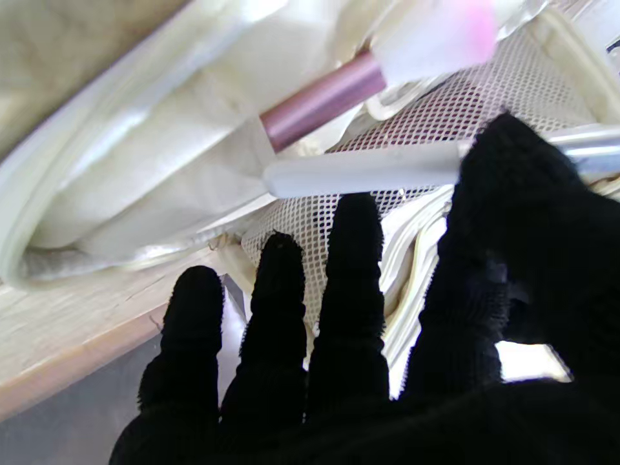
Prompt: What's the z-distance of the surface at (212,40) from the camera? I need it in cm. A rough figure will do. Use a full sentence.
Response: In this image, the depth of the surface at (212,40) is roughly 8 cm.

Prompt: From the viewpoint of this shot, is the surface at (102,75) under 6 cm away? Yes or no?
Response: No

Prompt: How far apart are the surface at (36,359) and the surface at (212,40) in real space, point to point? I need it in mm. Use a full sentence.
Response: A straight line from the surface at (36,359) to the surface at (212,40) would be 384 mm long.

